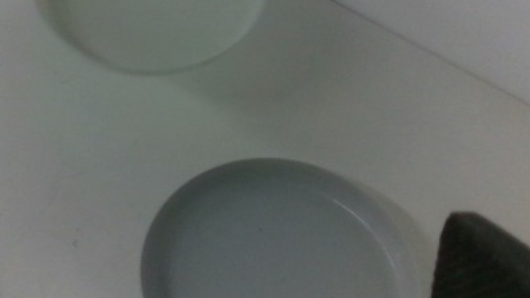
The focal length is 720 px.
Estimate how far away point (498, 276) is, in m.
0.10
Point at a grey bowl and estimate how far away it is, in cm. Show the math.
Location: (282, 258)
Opposite edges: (142, 260), (425, 260)
Span in the image = 425 − 142 = 283 px
Actual span ≈ 19.8 cm
Depth = focal length × actual span / span in the image = 720 × 19.8 / 283 = 50.4 cm
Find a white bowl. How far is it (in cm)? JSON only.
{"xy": [153, 5], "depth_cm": 57.8}
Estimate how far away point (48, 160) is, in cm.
57.2
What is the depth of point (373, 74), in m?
0.63
